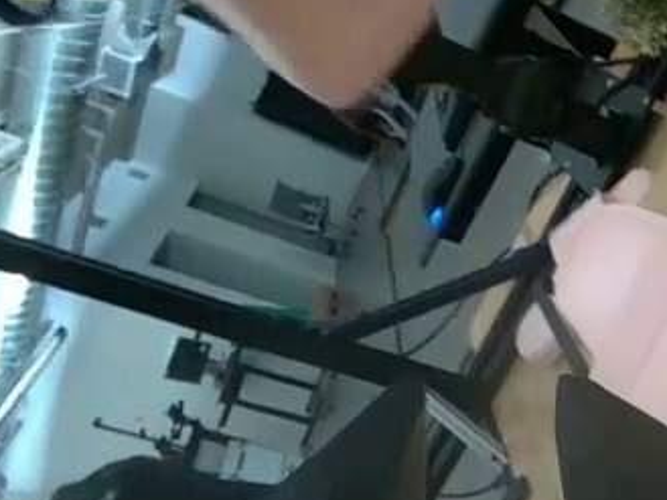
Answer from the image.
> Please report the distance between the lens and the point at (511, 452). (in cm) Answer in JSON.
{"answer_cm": 73.7}
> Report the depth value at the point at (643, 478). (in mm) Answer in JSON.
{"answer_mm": 68}
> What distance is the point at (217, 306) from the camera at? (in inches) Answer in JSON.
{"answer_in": 31.2}
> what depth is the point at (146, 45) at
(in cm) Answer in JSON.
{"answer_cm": 523.3}
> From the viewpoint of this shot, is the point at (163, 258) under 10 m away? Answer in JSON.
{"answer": true}
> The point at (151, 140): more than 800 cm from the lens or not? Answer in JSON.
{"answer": false}
